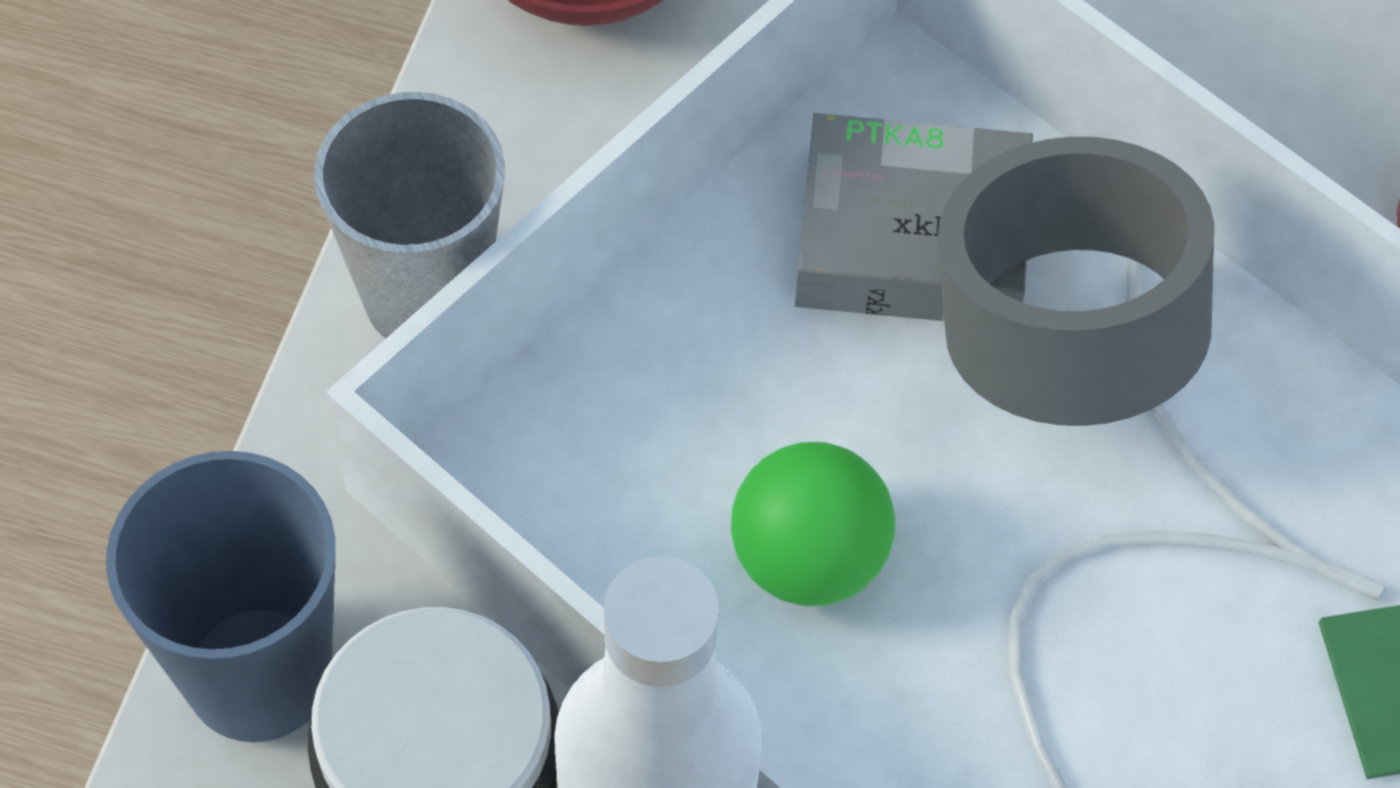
(1) For a 18cm opening, is the roll of tape narrow enough? Write 1 for yes and 0 for no.
Solution: 1
(2) Would the ball go between two walls 4cm apart? Write 1 for yes and 0 for no.
Solution: 0
(3) From this photo, how wide is the cup seen at (409, 198), in centimetres?
Solution: 6.3cm
(4) What's the camera's distance to the cup seen at (409, 198), in centimetres?
Solution: About 102.0cm.
